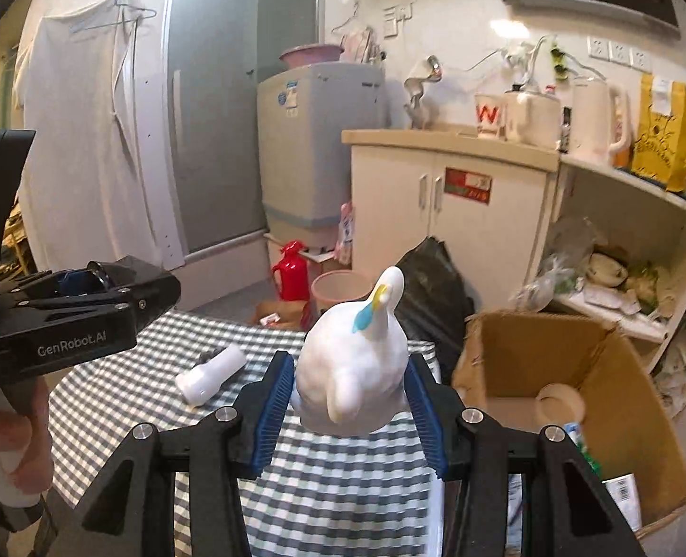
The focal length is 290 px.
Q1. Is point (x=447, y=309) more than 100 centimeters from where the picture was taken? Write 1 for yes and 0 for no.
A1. 0

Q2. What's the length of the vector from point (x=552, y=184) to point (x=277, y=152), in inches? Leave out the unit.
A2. 41.5

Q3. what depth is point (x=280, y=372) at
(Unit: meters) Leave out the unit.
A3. 0.101

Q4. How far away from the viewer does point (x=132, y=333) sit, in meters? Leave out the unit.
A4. 0.100

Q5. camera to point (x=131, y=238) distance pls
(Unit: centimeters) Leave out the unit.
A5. 100.5

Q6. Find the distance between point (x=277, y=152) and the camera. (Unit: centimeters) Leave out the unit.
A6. 117.0

